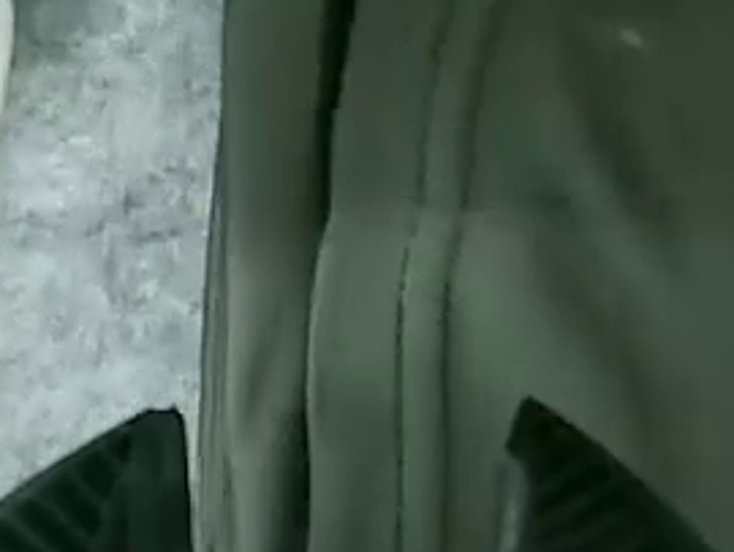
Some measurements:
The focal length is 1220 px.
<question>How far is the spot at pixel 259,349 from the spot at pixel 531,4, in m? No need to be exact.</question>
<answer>Roughly 0.05 m in a straight line.</answer>
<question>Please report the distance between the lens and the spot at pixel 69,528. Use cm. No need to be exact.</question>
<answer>Close to 11 cm.</answer>
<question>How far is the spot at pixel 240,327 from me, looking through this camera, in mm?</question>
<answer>Maybe 145 mm.</answer>
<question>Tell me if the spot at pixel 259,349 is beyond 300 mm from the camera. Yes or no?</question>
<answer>No</answer>
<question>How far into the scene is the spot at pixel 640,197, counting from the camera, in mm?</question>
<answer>Somewhere near 148 mm.</answer>
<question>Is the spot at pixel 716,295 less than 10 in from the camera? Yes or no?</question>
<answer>Yes</answer>
